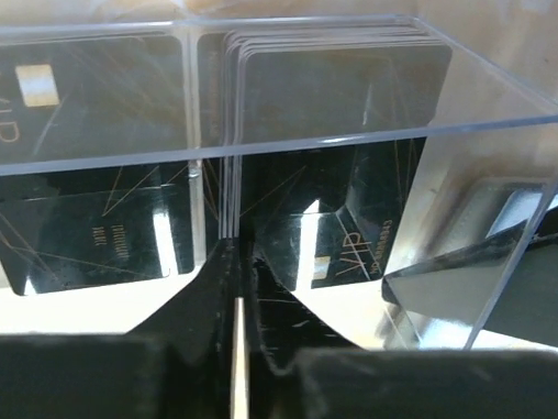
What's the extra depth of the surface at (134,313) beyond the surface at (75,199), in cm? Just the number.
4.6
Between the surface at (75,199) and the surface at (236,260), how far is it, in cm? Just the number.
5.5
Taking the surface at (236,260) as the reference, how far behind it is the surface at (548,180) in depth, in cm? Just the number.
6.4
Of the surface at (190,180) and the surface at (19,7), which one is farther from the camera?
surface at (190,180)
